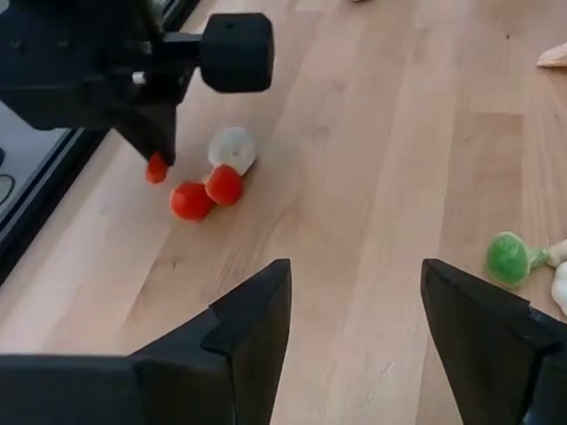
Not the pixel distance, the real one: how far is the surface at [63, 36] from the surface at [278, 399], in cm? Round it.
Estimated: 21 centimetres.

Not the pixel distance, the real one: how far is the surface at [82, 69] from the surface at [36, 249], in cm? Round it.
Estimated: 19 centimetres.

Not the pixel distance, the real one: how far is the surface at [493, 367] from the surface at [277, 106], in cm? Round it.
Estimated: 30 centimetres.

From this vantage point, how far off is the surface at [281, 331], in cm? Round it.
Roughly 9 centimetres.

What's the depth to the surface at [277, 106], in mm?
The camera is 336 millimetres from the surface at [277, 106].

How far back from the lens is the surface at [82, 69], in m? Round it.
About 0.18 metres.

